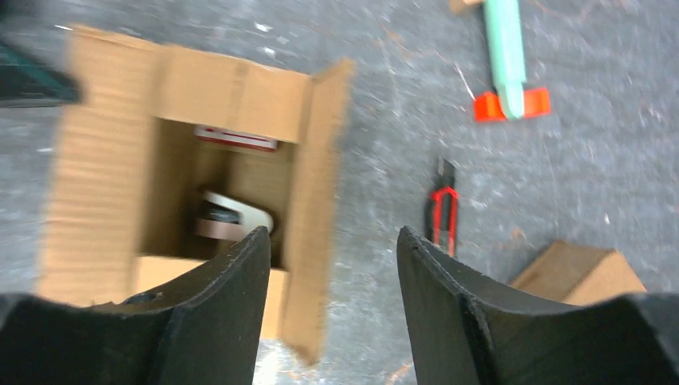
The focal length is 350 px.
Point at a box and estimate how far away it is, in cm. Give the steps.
Position in the image: (135, 166)
Endpoints: (53, 176), (333, 211)
Size in the image = √((333 - 53)² + (211 - 176)²) = 282 px
True size ≈ 16.0 cm
Distance from the camera = focal length × true size / size in the image = 350 × 16.0 / 282 = 19.9 cm
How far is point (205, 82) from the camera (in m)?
0.216
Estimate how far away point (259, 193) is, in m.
0.340
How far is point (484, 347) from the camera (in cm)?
6.2
